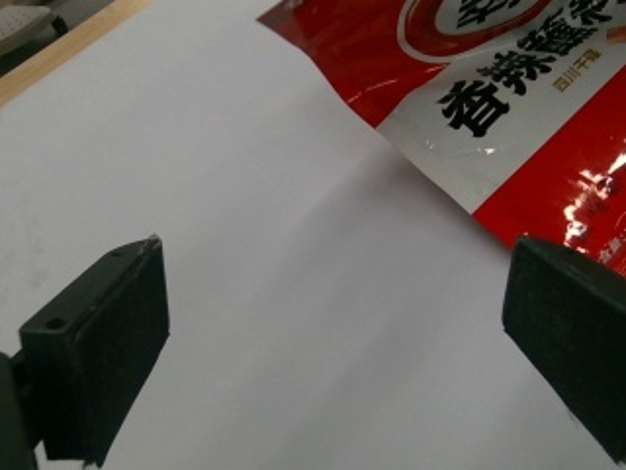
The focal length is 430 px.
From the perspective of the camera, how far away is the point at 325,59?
0.187 metres

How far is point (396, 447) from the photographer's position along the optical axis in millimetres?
163

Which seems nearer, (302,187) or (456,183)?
(456,183)

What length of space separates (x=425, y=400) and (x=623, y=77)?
0.157 metres

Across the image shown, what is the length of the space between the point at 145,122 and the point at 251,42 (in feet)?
0.323

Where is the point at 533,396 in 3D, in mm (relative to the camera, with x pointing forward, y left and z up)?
(164, -83, -61)

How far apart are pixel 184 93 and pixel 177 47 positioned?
2.26 inches

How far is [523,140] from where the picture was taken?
0.611 ft

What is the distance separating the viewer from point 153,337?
0.088 meters

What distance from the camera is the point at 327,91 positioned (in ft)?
0.883

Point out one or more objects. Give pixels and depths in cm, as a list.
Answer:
- packet (550, 108): 18.6 cm

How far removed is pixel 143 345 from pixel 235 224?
149 mm

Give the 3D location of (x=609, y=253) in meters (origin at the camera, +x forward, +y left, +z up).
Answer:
(0.175, -0.118, -0.007)

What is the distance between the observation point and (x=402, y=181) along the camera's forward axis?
0.224 meters

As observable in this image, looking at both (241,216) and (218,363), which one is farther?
(241,216)

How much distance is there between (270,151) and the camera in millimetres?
251

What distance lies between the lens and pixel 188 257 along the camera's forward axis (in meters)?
0.224

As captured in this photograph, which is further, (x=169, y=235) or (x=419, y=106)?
(x=169, y=235)
